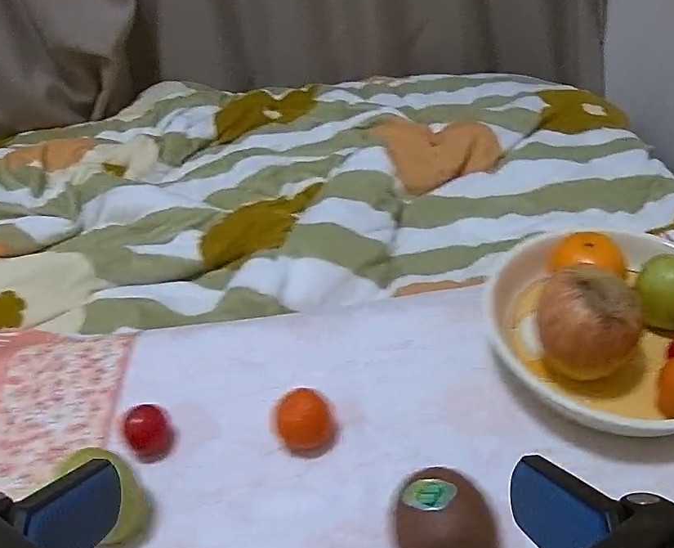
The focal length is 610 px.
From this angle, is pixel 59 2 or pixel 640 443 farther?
pixel 59 2

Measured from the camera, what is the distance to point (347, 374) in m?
0.40

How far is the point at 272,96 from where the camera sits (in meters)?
1.35

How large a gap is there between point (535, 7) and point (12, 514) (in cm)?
159.4

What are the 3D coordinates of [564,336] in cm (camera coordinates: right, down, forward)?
(13.2, 3.4, 33.6)

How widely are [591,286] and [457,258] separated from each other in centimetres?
46.4

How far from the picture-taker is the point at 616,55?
4.160 ft

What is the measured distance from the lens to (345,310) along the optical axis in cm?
45.7

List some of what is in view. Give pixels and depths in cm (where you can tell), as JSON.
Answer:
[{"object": "kiwi", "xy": [445, 529], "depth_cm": 26.2}, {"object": "cream bowl", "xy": [575, 409], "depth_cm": 31.3}, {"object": "big apple", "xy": [591, 321], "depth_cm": 32.7}, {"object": "green fruit", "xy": [133, 505]}, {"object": "red fruit", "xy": [147, 428], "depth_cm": 35.1}, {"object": "striped flowered duvet", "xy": [170, 198], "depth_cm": 95.9}]

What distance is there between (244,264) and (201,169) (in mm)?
321

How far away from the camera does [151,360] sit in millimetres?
432

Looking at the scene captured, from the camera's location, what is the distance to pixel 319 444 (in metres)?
0.35

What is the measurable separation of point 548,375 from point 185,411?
0.24 metres

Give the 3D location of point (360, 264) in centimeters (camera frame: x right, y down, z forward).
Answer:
(3.0, -1.2, 77.2)

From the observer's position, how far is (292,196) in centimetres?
96.1

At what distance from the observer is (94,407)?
0.40m

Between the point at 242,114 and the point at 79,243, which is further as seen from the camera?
the point at 242,114

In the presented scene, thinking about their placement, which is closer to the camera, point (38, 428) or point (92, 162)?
point (38, 428)
